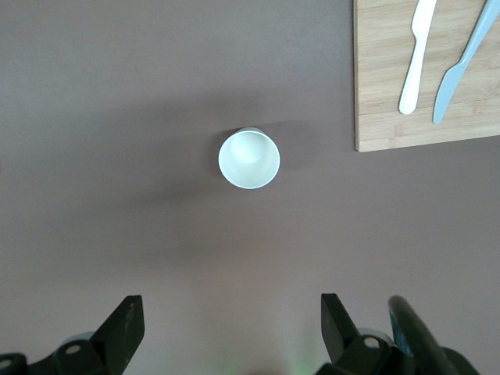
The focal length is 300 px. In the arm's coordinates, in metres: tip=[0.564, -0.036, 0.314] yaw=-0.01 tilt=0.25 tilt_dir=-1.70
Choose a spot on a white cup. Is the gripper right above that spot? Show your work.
White cup: at (248, 154)
Spot straight below the gripper: (248, 154)
Gap right in the picture ≈ 0.000 m
Gap up in the picture ≈ 0.001 m
Picture right, in the arm's axes = (cos(yaw), sin(yaw)) = (cos(-0.01), sin(-0.01)) = (1.000, -0.010)
Picture up, in the arm's axes = (-sin(yaw), cos(yaw)) = (0.010, 1.000)
Move = gap right · picture right + gap up · picture up = 0.000 · (1.000, -0.010) + 0.001 · (0.010, 1.000) = (0.000, 0.001) m
Target = tip + move = (0.564, -0.036) + (0.000, 0.001) = (0.564, -0.035) m
Length of the move = √(0.000² + 0.001²) = 0.001 m
Lined up (within 0.02 m)? 0.001 < 0.02, so yes
